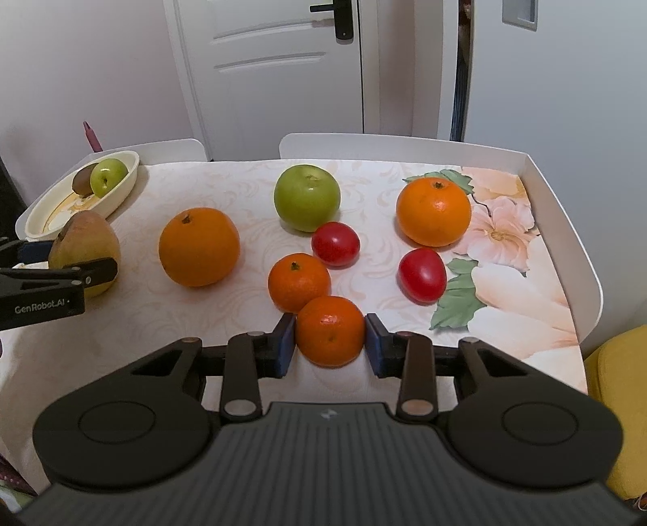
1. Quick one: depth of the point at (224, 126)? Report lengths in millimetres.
1263 millimetres
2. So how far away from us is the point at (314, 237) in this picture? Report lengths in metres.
0.211 metres
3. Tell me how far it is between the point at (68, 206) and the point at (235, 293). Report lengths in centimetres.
35.7 centimetres
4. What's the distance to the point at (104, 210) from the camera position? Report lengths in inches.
10.8 inches
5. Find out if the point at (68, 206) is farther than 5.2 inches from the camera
Yes
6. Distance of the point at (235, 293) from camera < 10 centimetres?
No
